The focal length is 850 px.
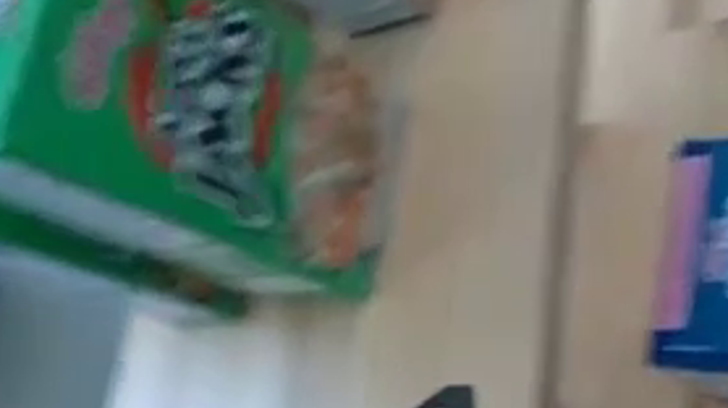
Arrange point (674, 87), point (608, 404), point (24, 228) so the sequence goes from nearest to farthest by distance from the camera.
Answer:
1. point (24, 228)
2. point (608, 404)
3. point (674, 87)

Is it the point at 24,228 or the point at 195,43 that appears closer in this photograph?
the point at 195,43

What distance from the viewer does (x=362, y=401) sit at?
0.26m

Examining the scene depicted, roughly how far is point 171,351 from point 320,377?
0.08 metres

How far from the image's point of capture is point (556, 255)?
0.788 feet

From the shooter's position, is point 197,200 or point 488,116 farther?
point 488,116

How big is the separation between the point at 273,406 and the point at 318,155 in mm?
87

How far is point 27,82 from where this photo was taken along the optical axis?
0.21 metres

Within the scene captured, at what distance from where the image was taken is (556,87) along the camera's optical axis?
0.851 feet

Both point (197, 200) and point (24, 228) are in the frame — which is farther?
point (24, 228)

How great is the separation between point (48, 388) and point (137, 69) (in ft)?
7.21

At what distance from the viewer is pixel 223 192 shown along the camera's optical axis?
9.51 inches

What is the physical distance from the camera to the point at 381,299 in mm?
274

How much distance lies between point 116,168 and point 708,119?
273mm

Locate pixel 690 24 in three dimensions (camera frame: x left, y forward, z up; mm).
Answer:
(-162, 407, 90)

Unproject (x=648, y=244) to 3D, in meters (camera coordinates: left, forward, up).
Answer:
(-0.131, 0.378, -0.018)

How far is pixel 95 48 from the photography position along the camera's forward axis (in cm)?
22.2

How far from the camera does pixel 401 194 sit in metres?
0.29

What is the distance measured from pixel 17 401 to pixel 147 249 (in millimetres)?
2258

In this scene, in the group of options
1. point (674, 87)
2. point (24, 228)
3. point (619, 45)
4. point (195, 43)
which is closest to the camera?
point (195, 43)

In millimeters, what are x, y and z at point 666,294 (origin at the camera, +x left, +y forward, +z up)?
(-86, 231, -25)

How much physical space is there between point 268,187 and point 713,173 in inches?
5.04

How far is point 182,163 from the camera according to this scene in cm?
23.4
